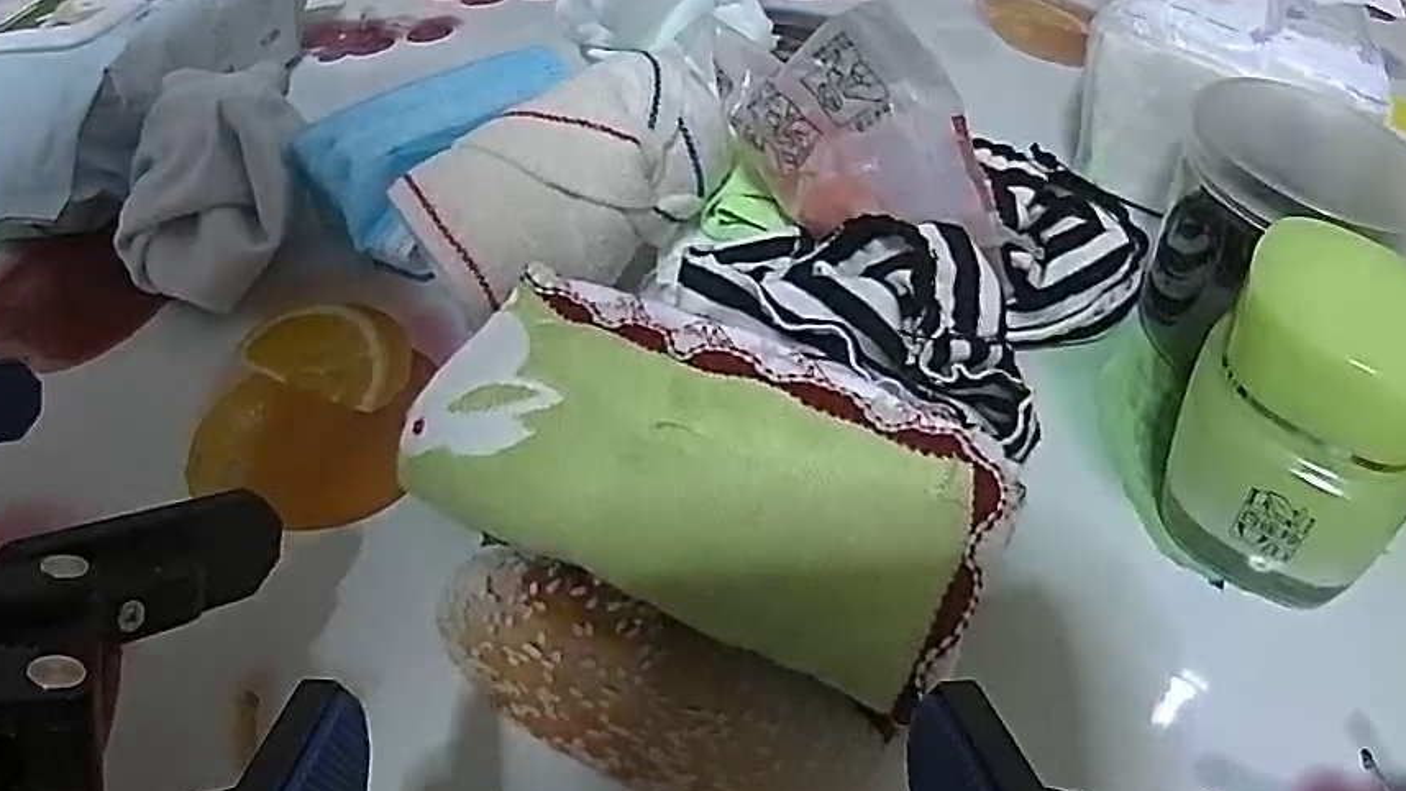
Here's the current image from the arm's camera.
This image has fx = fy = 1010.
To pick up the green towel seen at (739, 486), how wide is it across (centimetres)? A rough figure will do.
5 cm

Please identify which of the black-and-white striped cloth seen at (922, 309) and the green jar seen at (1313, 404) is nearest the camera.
the green jar

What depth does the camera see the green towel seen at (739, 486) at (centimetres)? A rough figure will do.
17 cm

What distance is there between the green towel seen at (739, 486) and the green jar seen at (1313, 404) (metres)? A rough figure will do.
0.10 m

